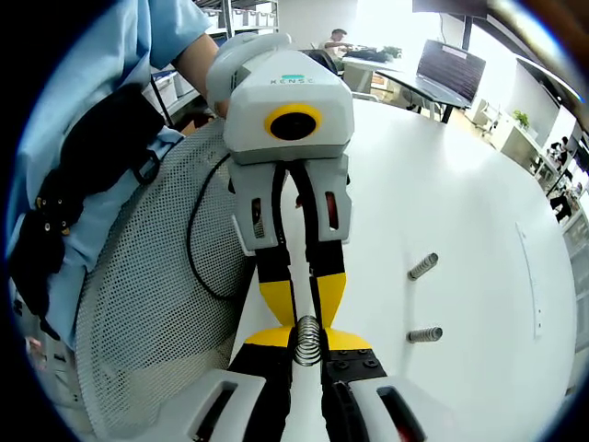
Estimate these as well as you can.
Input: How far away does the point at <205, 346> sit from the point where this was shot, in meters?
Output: 0.197 m.
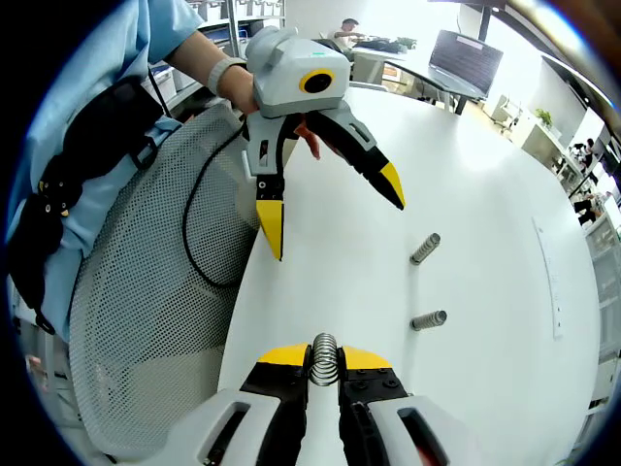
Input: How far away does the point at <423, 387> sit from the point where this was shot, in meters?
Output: 0.172 m.
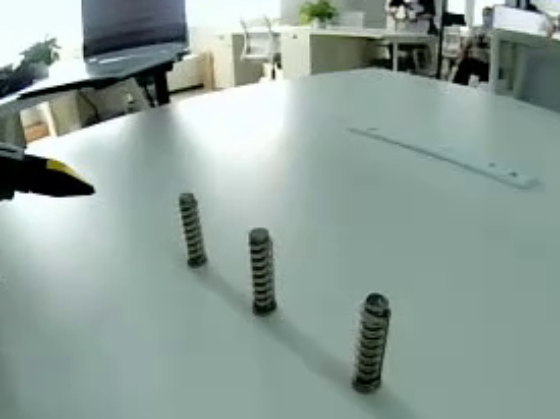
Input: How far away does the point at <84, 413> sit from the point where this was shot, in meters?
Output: 0.205 m.
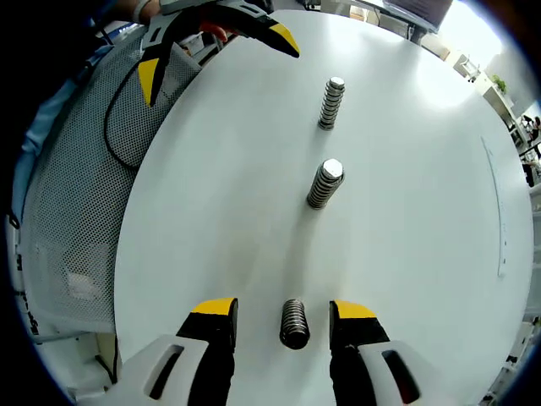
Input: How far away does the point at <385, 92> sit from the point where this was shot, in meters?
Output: 0.175 m.
